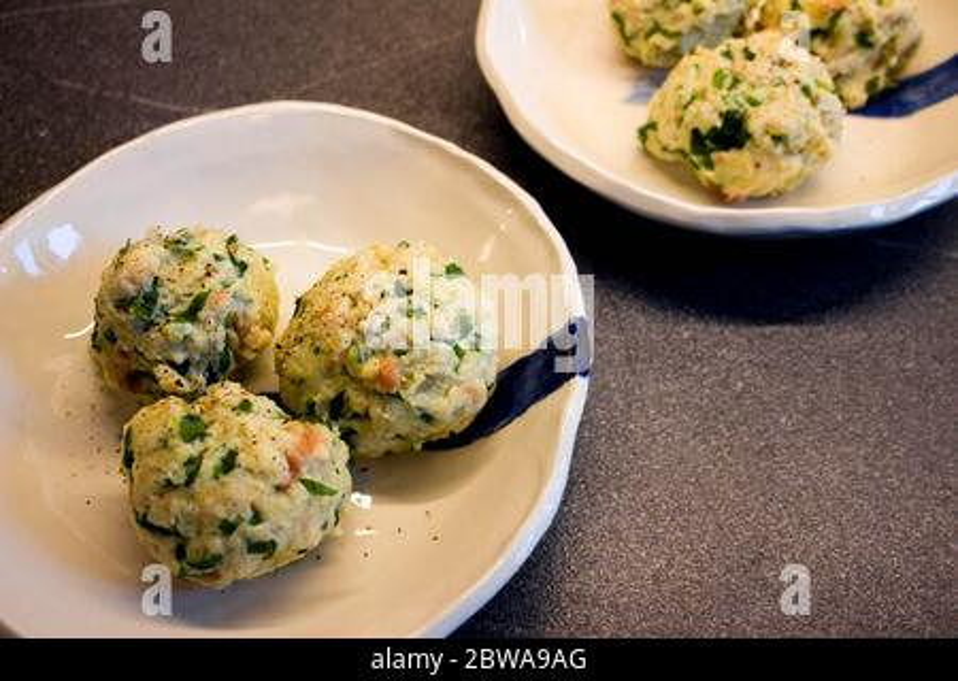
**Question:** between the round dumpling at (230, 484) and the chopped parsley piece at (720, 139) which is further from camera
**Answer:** the chopped parsley piece

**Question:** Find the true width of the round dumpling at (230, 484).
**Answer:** 5.4 cm

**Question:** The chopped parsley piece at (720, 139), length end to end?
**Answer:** 1.9 cm

